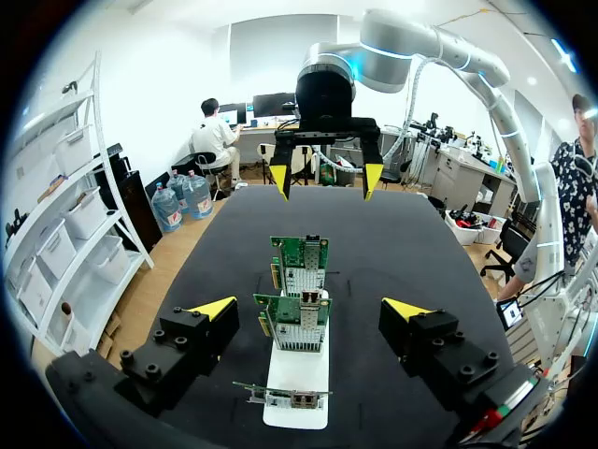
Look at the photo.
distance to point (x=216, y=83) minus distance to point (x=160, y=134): 64.7 centimeters
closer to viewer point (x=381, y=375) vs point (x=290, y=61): point (x=381, y=375)
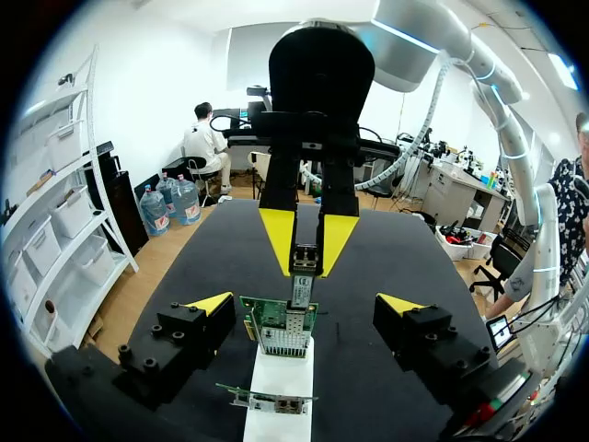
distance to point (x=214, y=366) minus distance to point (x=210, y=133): -147.8 centimeters
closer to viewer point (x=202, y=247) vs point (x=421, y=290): point (x=421, y=290)
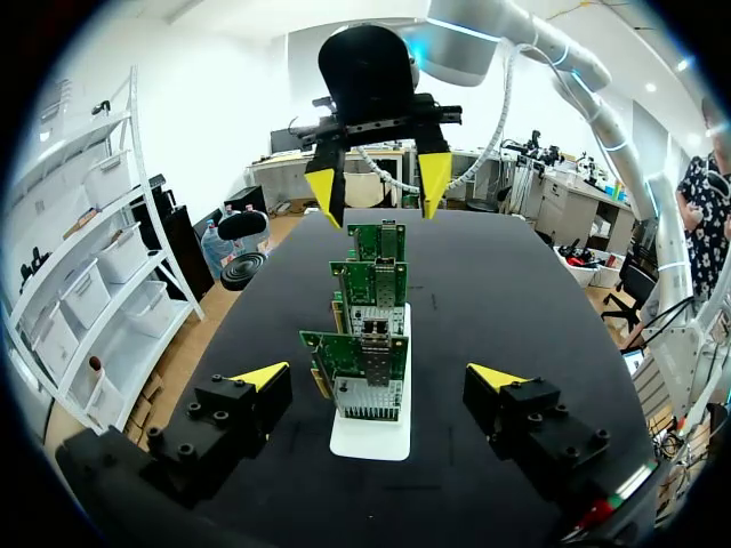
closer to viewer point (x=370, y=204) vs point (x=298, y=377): point (x=298, y=377)
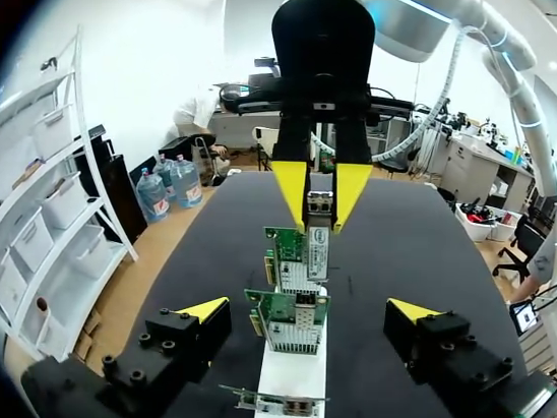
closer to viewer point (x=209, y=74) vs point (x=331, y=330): point (x=331, y=330)
